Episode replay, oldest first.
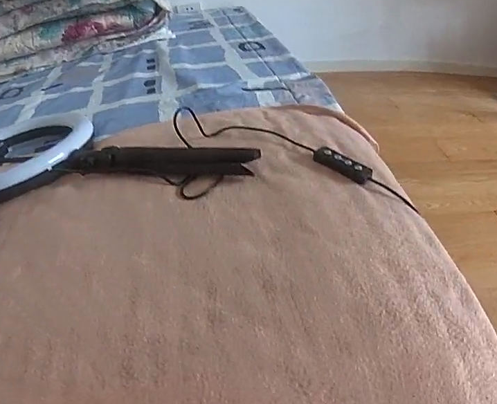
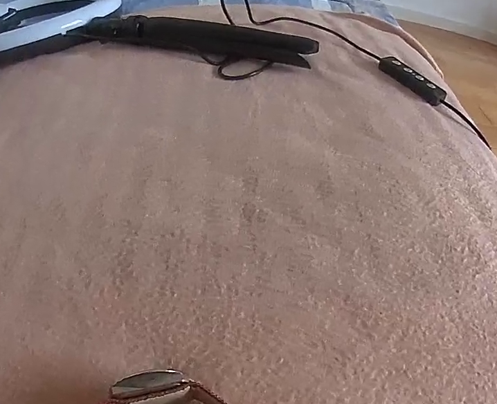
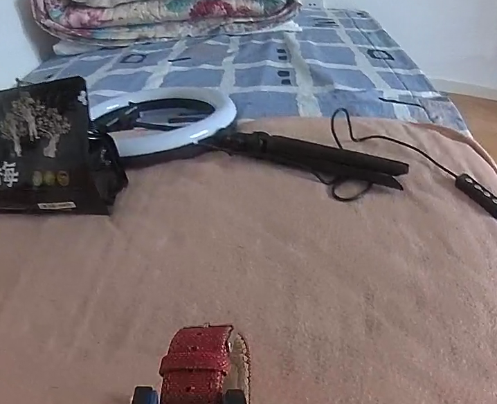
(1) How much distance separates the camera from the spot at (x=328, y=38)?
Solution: The camera is 106.4 cm from the spot at (x=328, y=38).
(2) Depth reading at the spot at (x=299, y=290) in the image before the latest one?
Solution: Looks like 20.0 cm.
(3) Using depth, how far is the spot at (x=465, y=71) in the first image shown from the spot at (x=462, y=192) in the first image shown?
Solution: roughly 108.4 cm
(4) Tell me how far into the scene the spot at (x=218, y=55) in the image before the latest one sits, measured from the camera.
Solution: 38.4 cm or so.
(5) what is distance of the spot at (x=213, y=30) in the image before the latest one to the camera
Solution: The camera is 37.3 cm from the spot at (x=213, y=30) in the image before the latest one.
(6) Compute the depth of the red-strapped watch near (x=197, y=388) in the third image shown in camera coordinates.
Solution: It's 10.7 cm away.
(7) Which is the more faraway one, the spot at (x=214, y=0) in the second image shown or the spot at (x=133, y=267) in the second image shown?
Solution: Probably the spot at (x=214, y=0) in the second image shown.
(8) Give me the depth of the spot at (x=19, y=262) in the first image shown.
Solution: It's 37.2 cm away.
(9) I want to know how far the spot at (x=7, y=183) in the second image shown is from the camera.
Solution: Somewhere near 24.8 cm.
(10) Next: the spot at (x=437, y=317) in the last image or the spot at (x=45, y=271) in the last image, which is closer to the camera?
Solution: The spot at (x=437, y=317) in the last image is closer to the camera.
